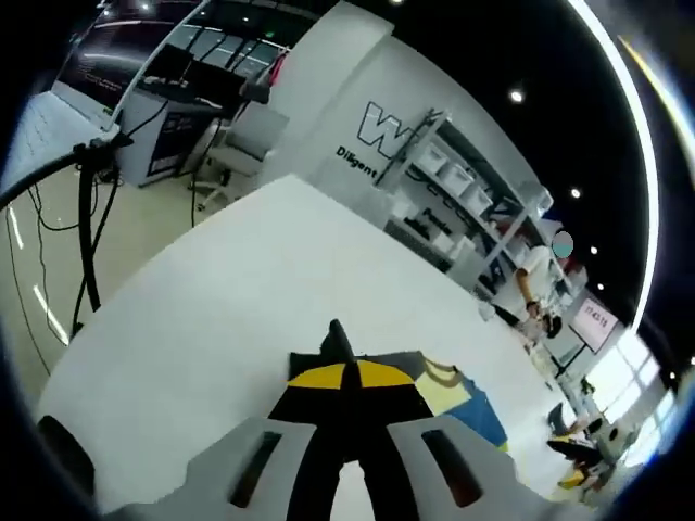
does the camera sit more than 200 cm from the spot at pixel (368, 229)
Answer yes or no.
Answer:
no
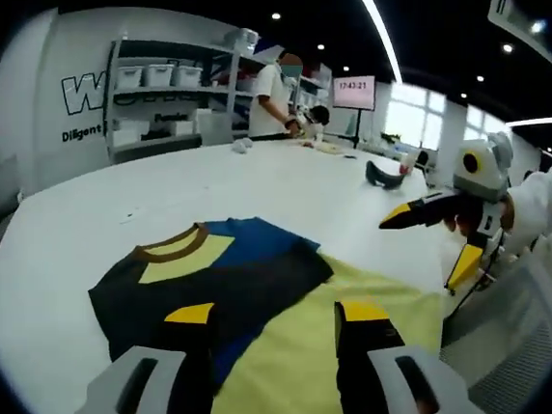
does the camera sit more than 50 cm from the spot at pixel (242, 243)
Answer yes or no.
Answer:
no
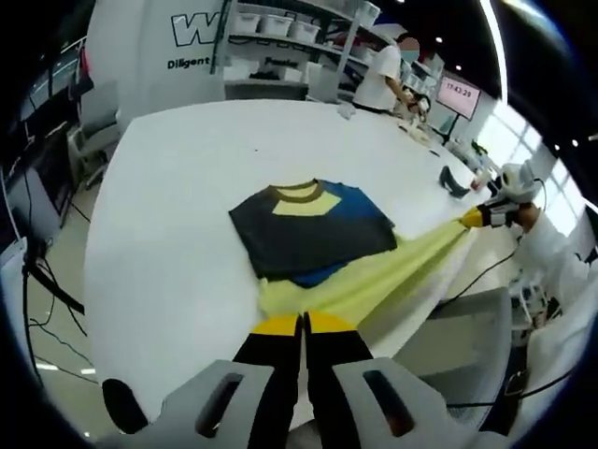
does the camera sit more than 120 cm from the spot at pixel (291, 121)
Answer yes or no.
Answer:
no
